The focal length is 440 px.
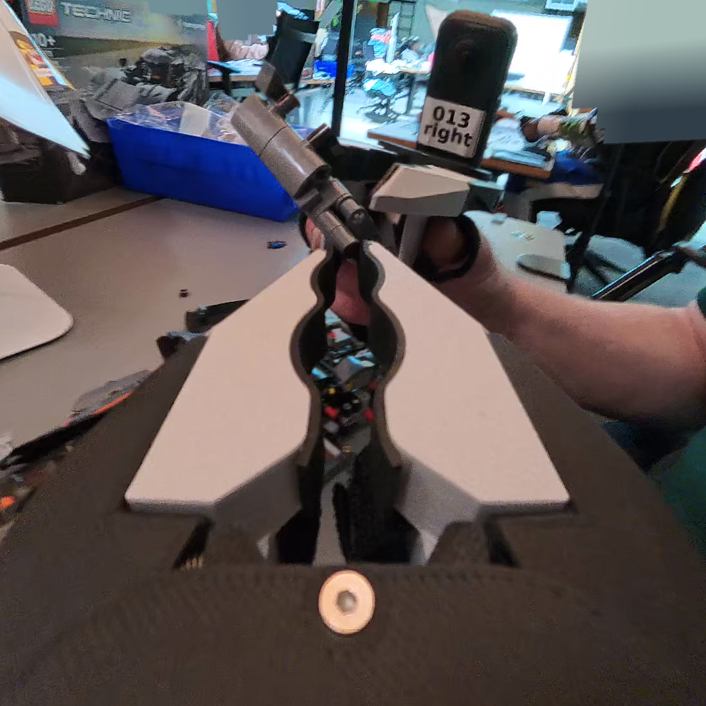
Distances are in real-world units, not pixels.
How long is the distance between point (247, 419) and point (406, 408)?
0.027m

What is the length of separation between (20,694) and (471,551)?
1.95 inches

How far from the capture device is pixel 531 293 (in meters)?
0.334

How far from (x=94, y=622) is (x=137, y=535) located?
12mm

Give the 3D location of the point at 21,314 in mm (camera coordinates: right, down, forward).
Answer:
(-282, -36, 375)

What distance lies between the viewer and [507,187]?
200.1 cm

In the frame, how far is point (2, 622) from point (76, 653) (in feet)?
0.044

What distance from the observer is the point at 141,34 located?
602 mm

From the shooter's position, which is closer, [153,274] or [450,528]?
[450,528]

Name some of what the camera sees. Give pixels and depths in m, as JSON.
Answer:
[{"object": "blue bin", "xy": [193, 166], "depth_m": 0.599}, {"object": "grey table", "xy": [119, 281], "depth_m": 0.444}]

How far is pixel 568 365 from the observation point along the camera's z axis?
346 mm

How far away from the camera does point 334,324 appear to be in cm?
36.5

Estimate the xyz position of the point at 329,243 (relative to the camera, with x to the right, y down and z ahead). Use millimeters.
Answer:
(-7, -36, 136)

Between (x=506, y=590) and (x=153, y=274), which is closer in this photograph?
(x=506, y=590)

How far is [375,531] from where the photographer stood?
238 mm

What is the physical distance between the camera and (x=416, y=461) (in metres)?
0.072

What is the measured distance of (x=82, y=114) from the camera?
56.0 centimetres
